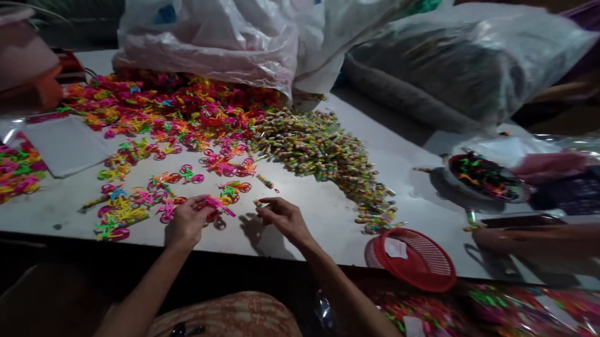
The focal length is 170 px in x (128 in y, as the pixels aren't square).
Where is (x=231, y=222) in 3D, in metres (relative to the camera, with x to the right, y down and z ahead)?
(-0.147, 0.161, 0.343)

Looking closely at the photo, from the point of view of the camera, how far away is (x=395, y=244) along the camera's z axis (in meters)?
0.473

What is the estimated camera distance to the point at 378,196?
54.0 cm

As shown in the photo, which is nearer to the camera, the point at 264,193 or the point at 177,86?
the point at 264,193

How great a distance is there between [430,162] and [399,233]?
1.279 ft

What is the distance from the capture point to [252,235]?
1.138 ft

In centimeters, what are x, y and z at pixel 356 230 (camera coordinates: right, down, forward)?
(12.1, 19.7, 46.5)

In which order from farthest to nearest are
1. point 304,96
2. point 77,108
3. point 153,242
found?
point 304,96, point 77,108, point 153,242

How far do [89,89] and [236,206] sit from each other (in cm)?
75.8

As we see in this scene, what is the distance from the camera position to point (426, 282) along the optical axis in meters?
0.388

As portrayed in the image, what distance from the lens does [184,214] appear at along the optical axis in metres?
0.244

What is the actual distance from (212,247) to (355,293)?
0.246 m

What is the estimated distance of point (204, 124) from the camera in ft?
1.540

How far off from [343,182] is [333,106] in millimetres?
491

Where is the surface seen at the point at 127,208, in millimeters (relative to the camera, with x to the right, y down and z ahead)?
(-360, 116, 257)

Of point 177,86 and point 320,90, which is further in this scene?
point 320,90

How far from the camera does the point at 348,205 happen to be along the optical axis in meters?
0.511

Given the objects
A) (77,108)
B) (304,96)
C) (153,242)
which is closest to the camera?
(153,242)

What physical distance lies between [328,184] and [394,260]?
0.248m

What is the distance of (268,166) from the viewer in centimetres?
48.3

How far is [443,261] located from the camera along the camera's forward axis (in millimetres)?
461

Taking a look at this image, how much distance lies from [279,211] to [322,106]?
2.185ft

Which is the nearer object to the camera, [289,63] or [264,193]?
[264,193]
